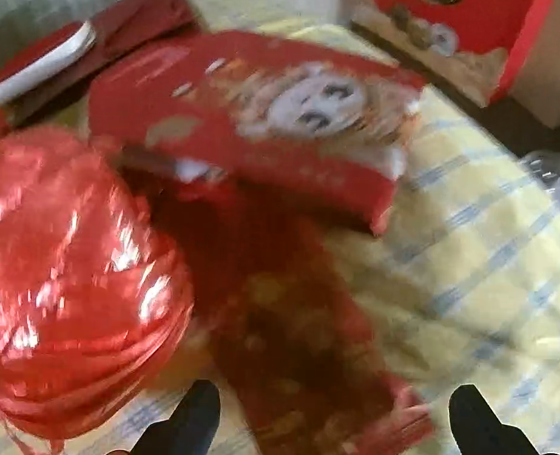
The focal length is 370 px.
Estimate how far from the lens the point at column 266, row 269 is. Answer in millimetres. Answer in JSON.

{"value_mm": 152}

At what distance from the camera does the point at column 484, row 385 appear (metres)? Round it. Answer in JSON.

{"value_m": 0.13}

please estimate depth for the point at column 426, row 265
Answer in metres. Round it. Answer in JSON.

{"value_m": 0.16}

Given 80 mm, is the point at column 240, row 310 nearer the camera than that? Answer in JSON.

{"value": false}

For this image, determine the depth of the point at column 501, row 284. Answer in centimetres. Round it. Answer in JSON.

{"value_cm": 15}

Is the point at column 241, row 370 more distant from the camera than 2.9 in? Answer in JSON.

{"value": true}

